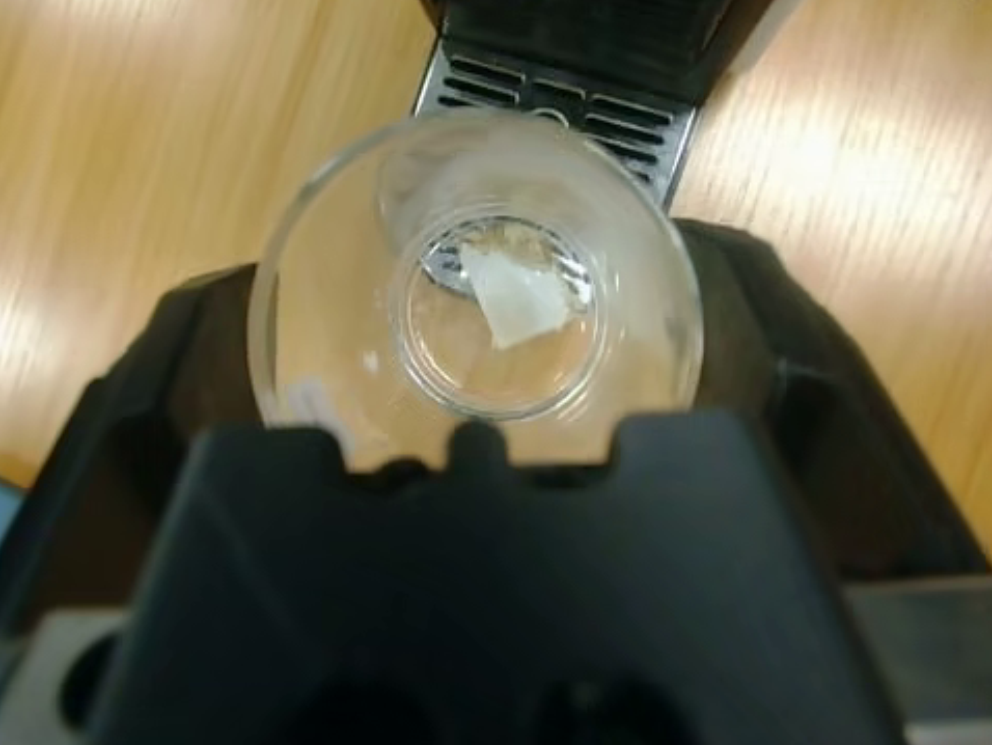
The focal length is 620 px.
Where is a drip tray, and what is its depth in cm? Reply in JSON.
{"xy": [642, 129], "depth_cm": 18.4}
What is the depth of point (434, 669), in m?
0.042
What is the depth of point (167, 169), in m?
0.235
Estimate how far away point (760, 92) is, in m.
0.203
